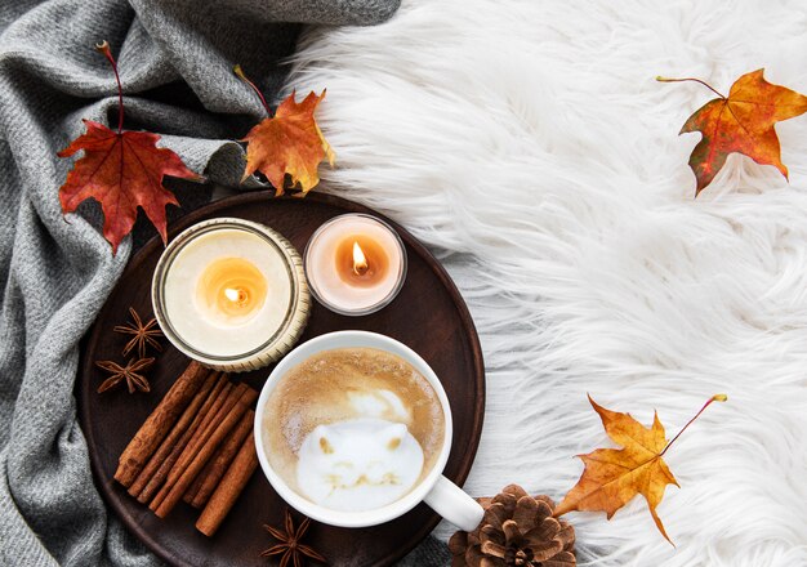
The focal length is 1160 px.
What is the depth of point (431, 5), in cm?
61.7
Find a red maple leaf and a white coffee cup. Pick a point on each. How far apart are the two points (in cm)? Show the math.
Red maple leaf: at (120, 173), depth ≈ 59.9 cm
White coffee cup: at (420, 491), depth ≈ 55.0 cm
Difference in the image plane ≈ 22.0 cm
Depth difference = 59.9 - 55.0 = 4.9 cm
Distance = √(difference in the image plane² + depth difference²) = √(22.0² + 4.9²) = 22.5 cm
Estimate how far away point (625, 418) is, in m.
0.594
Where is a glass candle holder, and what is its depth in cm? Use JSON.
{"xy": [231, 294], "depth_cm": 58.7}
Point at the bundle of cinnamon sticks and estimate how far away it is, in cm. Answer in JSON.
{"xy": [194, 447], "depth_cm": 59.7}
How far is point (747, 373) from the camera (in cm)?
59.9
